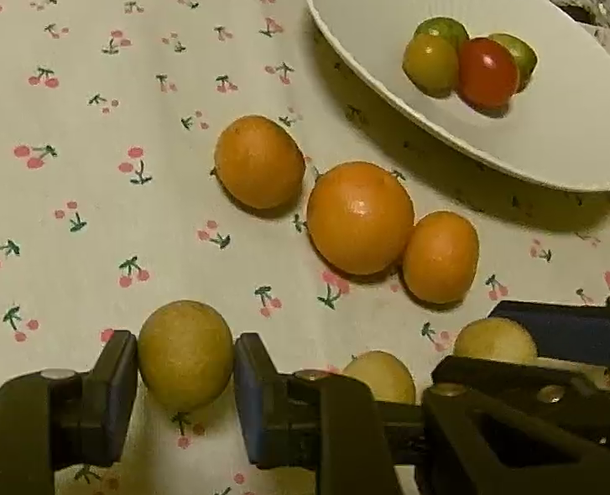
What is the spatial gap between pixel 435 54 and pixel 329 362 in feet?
0.584

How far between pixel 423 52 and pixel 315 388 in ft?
0.801

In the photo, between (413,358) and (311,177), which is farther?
(311,177)

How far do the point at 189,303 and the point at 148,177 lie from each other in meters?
0.097

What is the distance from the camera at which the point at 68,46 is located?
0.888ft

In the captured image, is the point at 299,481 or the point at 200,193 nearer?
the point at 299,481

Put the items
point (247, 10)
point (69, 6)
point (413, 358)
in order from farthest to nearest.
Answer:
point (247, 10), point (69, 6), point (413, 358)

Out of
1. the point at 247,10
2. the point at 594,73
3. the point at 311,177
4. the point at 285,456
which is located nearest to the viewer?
the point at 285,456

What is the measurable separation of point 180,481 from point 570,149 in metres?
0.253

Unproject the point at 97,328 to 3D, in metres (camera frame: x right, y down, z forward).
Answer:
(-0.068, 0.028, 0.198)

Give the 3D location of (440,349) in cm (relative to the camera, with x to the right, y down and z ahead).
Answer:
(5.3, 3.9, 23.7)

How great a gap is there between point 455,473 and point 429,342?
15.7 centimetres

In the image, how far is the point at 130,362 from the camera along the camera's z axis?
0.140m

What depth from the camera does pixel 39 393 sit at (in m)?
0.093

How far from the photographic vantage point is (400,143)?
29.7 centimetres

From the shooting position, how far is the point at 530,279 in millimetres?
271

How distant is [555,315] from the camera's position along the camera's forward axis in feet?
0.637

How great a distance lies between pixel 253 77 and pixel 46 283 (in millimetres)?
149

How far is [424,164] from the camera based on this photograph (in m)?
0.293

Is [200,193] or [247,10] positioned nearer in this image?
[200,193]

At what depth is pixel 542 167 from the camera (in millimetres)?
286

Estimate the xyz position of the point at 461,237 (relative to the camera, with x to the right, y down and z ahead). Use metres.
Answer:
(0.061, -0.003, 0.236)

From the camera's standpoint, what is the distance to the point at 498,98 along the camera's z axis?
0.324m
